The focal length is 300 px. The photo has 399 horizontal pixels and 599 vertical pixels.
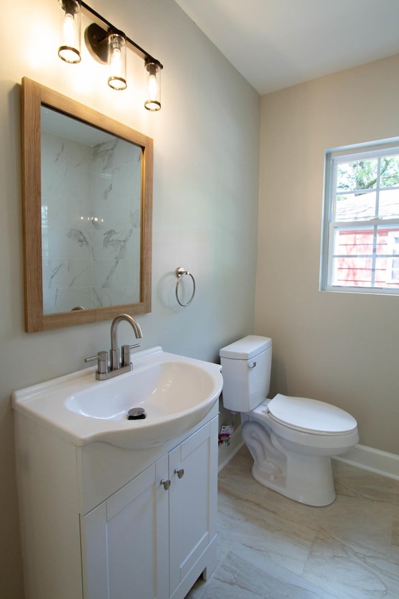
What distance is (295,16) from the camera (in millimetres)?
1456

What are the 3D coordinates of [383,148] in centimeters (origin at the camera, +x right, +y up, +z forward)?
(120, 98, 190)

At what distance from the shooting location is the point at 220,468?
1987 millimetres

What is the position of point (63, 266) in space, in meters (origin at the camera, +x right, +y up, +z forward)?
(-0.46, 0.12, 1.02)

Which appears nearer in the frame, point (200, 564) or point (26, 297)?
point (26, 297)

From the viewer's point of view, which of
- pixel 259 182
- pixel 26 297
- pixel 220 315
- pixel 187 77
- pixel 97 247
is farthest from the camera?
pixel 259 182

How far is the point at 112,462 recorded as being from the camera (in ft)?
2.67

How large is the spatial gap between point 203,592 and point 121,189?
169 cm

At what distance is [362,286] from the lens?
2.05 metres

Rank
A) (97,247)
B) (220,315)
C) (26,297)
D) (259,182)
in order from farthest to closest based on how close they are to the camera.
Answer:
(259,182)
(220,315)
(97,247)
(26,297)

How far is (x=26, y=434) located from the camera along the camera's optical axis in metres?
0.88

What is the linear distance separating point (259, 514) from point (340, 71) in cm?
273

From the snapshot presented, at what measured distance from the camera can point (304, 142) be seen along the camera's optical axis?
2054 mm

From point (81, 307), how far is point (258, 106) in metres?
2.03

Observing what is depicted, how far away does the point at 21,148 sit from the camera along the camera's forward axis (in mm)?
858

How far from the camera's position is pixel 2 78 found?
807mm

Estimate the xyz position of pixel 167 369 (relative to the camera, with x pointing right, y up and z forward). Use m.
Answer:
(-0.13, -0.29, 1.27)

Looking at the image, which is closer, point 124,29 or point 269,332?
point 124,29

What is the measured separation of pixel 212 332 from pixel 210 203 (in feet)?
2.51

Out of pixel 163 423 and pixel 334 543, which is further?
pixel 334 543

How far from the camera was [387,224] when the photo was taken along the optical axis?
75.7 inches

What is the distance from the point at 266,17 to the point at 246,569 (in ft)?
8.65

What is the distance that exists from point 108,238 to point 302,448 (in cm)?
146
